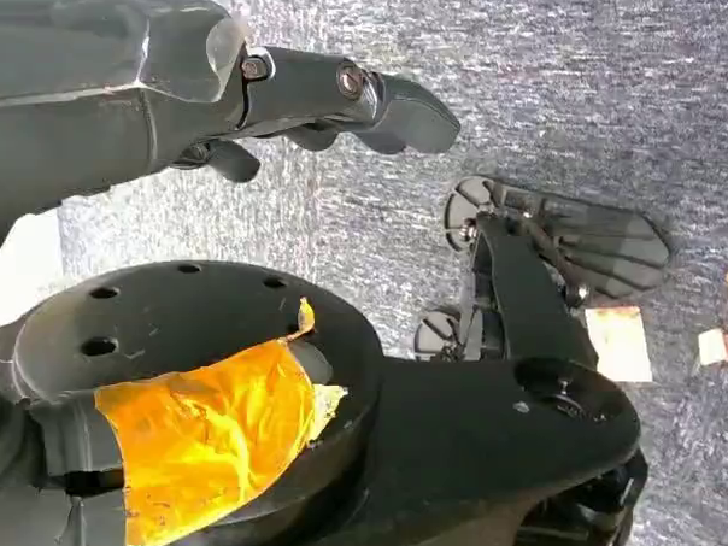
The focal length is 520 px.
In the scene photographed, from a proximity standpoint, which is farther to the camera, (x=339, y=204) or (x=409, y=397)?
(x=339, y=204)

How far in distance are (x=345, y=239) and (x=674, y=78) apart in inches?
11.40

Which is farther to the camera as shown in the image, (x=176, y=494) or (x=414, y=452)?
(x=414, y=452)

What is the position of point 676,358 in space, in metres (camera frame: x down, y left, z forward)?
(0.060, -0.219, 0.378)

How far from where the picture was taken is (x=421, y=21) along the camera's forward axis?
16.44 inches

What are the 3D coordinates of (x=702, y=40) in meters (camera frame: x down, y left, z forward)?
(-0.141, -0.203, 0.327)

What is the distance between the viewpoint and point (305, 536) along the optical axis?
0.10 metres

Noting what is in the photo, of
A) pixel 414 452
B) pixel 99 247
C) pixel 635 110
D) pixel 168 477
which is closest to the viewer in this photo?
pixel 168 477

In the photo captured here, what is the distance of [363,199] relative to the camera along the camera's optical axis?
0.49m

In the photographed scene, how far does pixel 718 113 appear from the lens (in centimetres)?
33.2

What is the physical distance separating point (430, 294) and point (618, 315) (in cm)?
15.0

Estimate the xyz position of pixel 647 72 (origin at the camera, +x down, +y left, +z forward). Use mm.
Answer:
(-129, -181, 346)

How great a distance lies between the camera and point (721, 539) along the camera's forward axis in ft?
1.27

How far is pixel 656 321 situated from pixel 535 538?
0.28 metres

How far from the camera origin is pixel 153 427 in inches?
2.84

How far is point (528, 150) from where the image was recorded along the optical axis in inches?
15.66

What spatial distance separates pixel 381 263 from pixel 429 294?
56mm

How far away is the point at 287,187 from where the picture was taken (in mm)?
541

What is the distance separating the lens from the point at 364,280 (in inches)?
20.14

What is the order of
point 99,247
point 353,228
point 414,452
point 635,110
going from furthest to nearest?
point 99,247
point 353,228
point 635,110
point 414,452

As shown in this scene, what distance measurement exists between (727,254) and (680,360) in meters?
0.08

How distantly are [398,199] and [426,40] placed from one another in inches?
5.20

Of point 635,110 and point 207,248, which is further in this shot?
point 207,248
